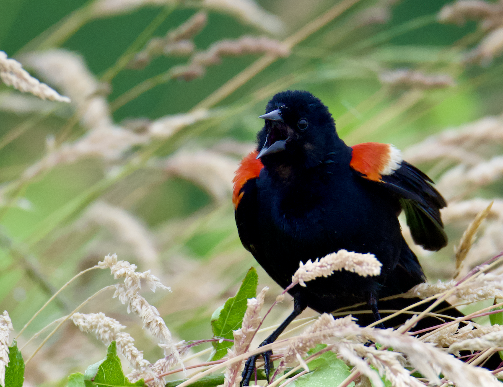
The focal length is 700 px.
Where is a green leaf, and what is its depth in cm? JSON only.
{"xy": [232, 313], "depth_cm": 33.8}
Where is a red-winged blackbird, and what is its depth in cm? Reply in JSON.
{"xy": [331, 209], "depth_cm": 37.8}
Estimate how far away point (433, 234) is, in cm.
42.6
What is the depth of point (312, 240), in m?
0.374
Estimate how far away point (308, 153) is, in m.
0.384
